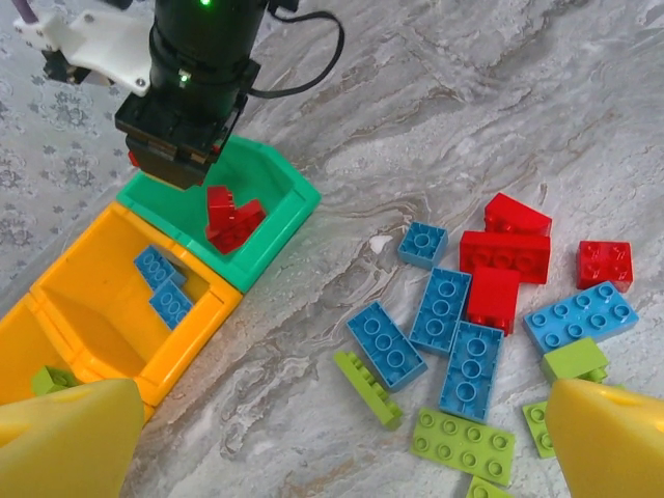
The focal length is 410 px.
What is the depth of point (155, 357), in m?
0.345
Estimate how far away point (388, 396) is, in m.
0.301
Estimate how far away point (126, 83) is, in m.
0.263
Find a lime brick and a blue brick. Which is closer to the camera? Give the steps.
Lime brick: at (469, 446), depth ≈ 26.8 cm
Blue brick: at (397, 362), depth ≈ 30.5 cm
Depths: 26.8 < 30.5
Closer to the camera: lime brick
